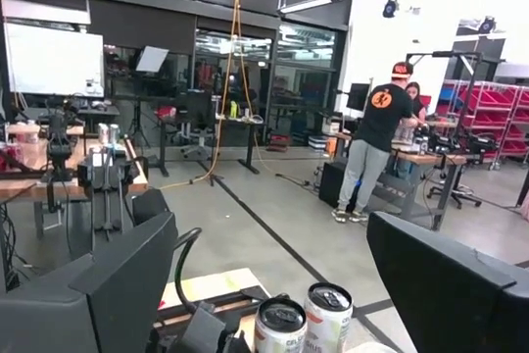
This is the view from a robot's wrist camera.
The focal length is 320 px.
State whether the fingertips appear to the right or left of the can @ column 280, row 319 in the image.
left
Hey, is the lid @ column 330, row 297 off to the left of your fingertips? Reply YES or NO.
NO
